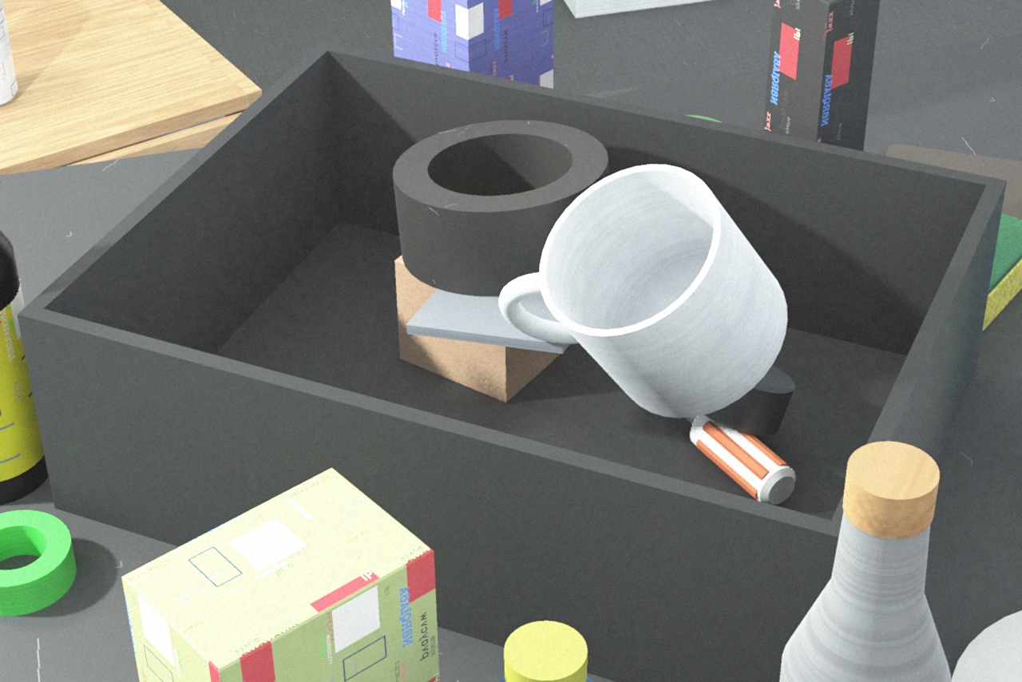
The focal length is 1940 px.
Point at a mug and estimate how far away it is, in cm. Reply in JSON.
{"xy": [643, 271], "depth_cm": 94.2}
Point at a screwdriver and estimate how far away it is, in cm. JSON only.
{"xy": [744, 460], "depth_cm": 96.8}
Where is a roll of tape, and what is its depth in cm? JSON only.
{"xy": [489, 226], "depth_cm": 96.4}
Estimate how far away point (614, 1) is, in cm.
317.1
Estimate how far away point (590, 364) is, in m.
1.07
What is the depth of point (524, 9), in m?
1.16
